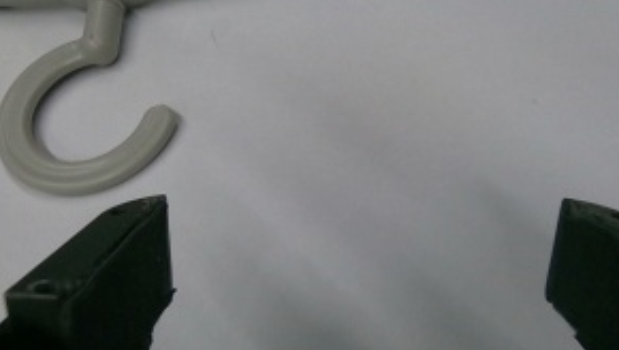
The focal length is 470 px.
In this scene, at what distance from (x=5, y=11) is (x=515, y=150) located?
0.697 ft

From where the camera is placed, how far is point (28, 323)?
59 mm

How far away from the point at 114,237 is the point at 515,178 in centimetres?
11.7

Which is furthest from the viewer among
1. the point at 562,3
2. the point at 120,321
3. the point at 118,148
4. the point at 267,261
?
the point at 562,3

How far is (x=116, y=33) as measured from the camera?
0.18 meters

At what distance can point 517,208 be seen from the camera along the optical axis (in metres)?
0.14

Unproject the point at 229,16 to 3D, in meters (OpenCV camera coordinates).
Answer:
(-0.032, -0.064, 0.188)

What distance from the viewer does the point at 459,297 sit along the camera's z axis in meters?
0.12

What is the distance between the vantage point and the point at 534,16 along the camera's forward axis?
0.17 m

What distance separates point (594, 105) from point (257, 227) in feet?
0.39

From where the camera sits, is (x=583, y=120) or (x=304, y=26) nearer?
(x=583, y=120)

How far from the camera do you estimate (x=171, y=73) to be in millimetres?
175

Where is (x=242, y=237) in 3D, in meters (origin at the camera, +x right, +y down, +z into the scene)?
(-0.020, 0.019, 0.139)

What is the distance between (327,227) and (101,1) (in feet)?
0.42

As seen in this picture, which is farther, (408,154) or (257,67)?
(257,67)

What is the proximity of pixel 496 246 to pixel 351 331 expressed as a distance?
0.158 feet

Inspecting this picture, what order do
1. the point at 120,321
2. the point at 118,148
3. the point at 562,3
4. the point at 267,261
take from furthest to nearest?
the point at 562,3 > the point at 118,148 > the point at 267,261 > the point at 120,321

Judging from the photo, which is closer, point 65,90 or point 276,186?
point 276,186

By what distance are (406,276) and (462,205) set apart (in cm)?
2.8

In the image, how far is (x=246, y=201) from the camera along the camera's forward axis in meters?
0.14

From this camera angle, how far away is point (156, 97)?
17.0cm

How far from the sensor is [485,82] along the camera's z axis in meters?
0.16

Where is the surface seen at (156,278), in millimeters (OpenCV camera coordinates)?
(-27, 18, 82)
